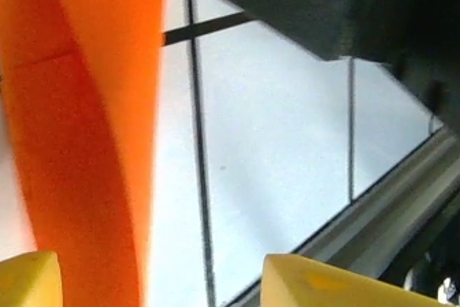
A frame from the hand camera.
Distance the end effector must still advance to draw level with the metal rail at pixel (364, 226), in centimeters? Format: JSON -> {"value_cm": 13.8}
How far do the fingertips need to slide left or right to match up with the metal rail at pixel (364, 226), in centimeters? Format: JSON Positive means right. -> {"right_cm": 10.3}
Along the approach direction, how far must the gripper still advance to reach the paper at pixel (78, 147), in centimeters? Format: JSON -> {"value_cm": 3.8}
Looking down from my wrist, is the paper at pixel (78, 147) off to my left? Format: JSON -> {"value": true}
